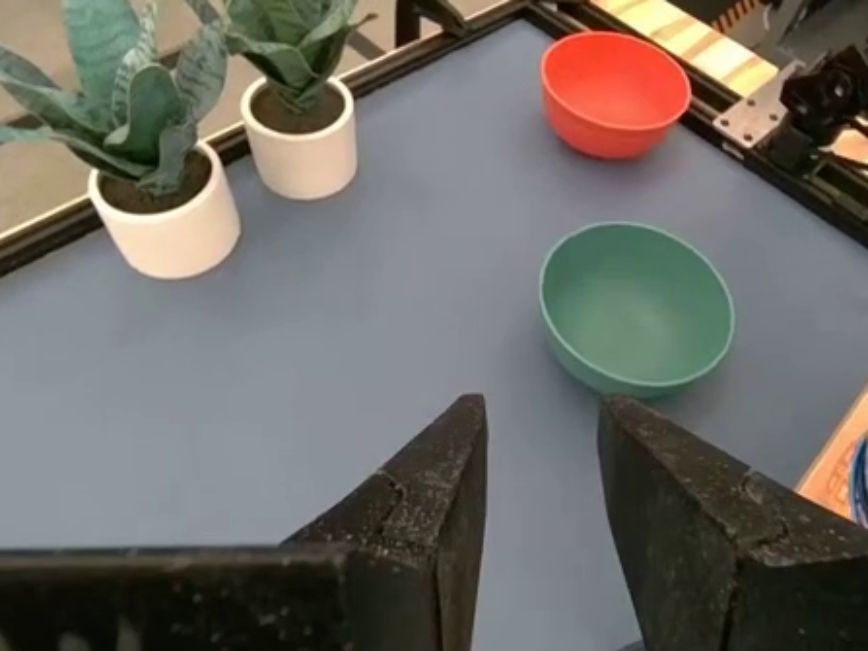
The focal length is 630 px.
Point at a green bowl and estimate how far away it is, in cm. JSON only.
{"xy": [637, 306], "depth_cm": 54.2}
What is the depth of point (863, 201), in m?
0.664
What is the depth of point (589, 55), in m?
0.657
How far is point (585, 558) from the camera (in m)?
0.437
